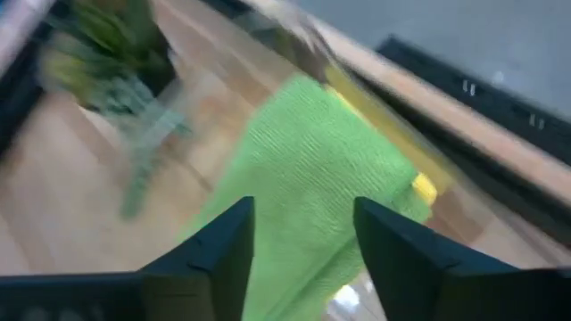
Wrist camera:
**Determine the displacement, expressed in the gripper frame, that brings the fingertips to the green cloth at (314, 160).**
0.5cm to the right, 0.1cm up, 5.0cm forward.

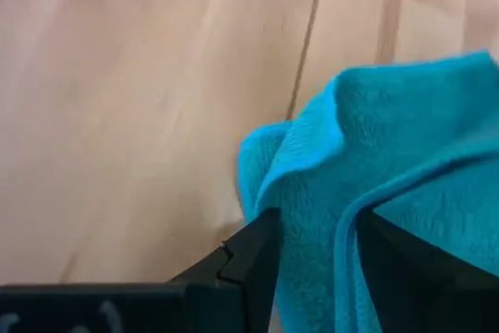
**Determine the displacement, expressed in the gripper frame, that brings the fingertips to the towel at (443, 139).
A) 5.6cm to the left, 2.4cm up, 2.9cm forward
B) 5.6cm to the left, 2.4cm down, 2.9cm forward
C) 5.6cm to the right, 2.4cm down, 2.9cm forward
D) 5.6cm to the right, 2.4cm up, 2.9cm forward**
D

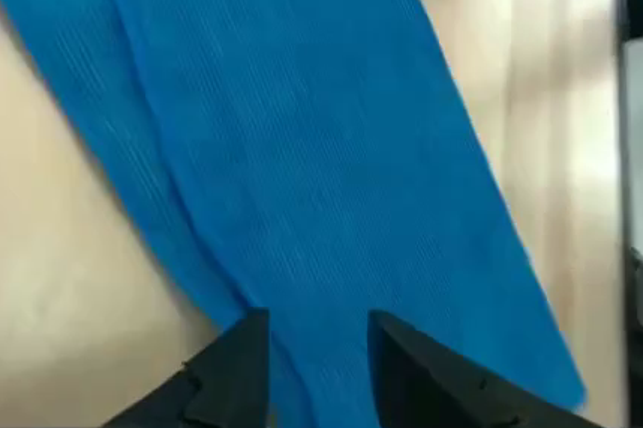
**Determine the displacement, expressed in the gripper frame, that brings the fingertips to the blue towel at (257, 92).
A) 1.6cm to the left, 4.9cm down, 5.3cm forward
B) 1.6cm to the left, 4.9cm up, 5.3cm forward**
B

